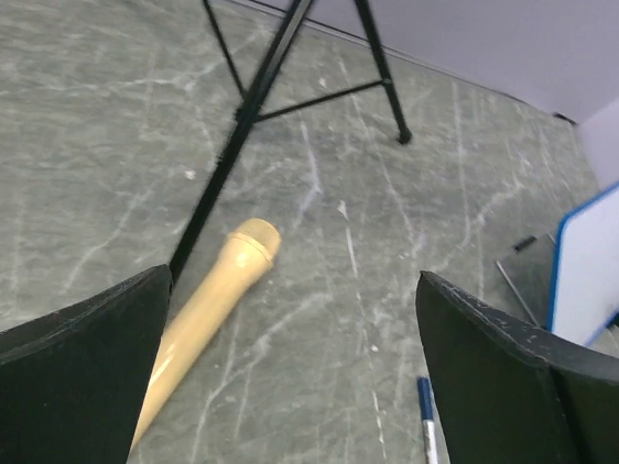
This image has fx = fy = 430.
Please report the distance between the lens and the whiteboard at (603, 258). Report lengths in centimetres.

53.3

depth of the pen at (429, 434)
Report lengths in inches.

16.6

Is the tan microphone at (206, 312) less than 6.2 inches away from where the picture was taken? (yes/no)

No.

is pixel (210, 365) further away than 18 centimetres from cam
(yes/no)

Yes.

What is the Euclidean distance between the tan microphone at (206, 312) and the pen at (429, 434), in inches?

9.9

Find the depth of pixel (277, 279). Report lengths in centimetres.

42.8

